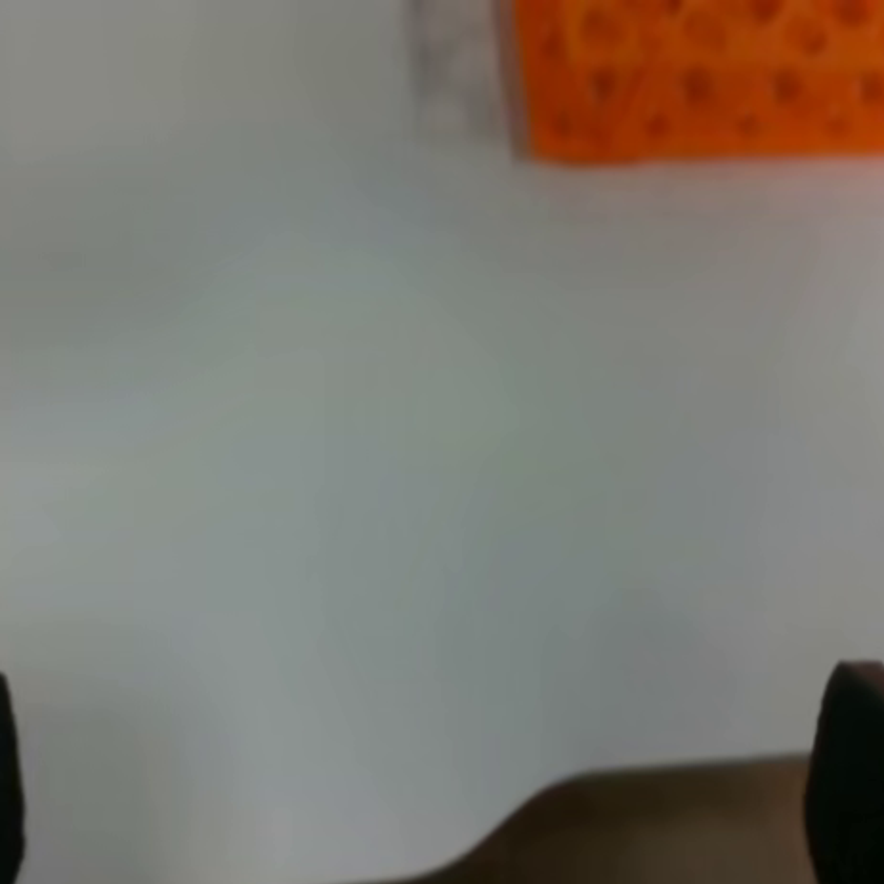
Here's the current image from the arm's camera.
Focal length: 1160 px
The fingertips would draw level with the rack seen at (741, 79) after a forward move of 0.327 metres.
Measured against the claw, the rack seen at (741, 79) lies right.
